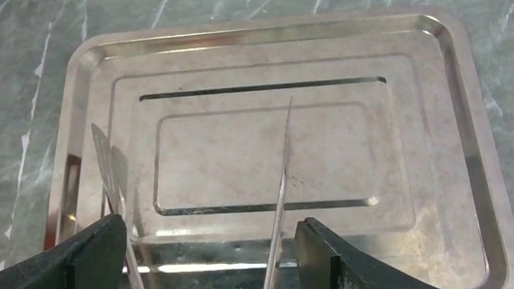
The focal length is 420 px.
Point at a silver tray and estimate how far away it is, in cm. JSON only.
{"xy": [186, 91], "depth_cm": 37.1}
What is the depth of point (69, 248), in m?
0.111
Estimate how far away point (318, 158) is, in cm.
33.6
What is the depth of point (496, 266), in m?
0.291
